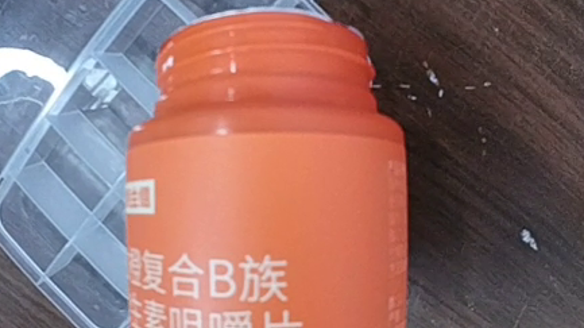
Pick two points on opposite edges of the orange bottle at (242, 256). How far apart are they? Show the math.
Actual span ≈ 4.4 cm
Opposite edges: (130, 256), (406, 256)
Span in the image = 406 - 130 = 276 px
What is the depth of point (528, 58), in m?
0.12
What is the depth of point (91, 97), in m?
0.14
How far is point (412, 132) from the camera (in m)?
0.13
